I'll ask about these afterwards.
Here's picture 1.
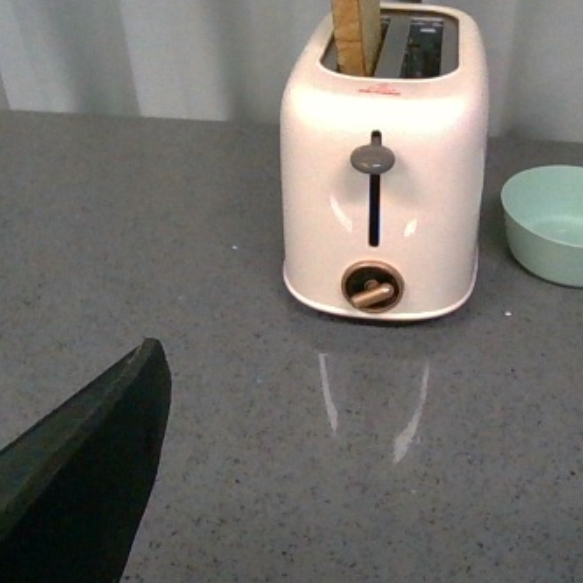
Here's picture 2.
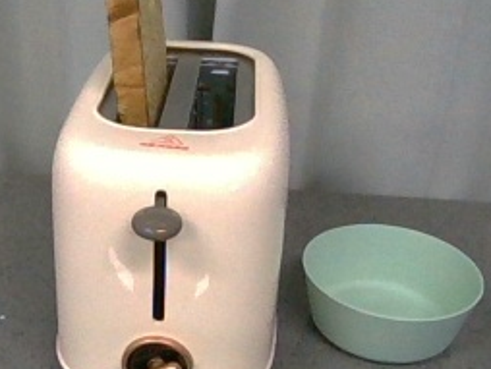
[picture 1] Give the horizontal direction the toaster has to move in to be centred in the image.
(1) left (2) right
(1) left
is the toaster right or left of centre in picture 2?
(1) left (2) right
(1) left
